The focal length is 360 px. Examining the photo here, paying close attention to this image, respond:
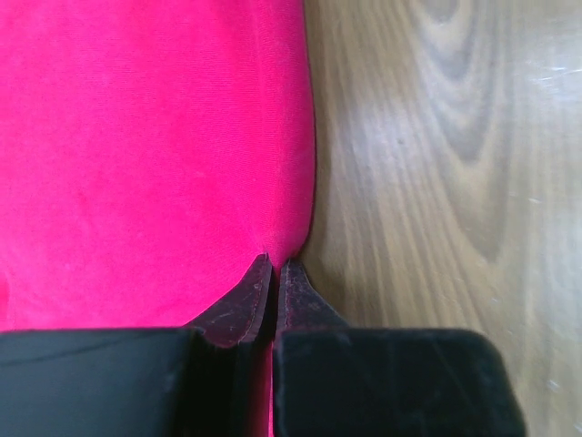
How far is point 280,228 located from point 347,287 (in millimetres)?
38

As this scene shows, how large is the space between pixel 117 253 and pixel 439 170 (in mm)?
157

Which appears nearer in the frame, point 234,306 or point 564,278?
point 234,306

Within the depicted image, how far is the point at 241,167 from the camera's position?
149 millimetres

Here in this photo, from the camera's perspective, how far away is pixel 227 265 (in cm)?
15.6

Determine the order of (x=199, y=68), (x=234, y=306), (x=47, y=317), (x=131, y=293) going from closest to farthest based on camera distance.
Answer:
1. (x=234, y=306)
2. (x=199, y=68)
3. (x=131, y=293)
4. (x=47, y=317)

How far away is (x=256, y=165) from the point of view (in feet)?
0.477

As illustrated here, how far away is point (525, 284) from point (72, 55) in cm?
22.9

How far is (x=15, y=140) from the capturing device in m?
0.203

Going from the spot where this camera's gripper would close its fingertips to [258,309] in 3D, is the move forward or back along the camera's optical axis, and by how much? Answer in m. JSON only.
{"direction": "back", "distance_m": 0.059}

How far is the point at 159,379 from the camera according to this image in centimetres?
3.4

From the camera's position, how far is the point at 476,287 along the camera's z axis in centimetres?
12.9

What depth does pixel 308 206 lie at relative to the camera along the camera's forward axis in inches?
5.73

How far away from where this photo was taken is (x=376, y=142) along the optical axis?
0.138 m

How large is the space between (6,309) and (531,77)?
0.301 meters

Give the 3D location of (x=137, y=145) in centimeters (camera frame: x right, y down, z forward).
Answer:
(-7.5, -3.8, 17.0)

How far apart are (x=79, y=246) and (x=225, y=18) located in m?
0.138

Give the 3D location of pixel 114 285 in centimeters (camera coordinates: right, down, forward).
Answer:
(-9.4, 3.2, 18.5)

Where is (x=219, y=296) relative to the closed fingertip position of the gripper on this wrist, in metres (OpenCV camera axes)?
(-0.027, 0.016, 0.010)

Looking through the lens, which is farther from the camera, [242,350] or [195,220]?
[195,220]

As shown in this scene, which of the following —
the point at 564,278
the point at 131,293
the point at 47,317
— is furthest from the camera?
the point at 47,317

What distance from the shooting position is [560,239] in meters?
0.117

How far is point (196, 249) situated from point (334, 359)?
13.8 cm

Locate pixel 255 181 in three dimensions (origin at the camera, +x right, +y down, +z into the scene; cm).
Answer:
(-1.6, -1.7, 14.6)

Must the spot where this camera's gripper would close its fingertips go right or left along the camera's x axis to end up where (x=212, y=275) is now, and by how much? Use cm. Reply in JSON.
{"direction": "left", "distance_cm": 3.1}

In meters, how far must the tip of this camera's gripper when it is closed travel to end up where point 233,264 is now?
0.021

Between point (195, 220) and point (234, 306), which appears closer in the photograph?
point (234, 306)
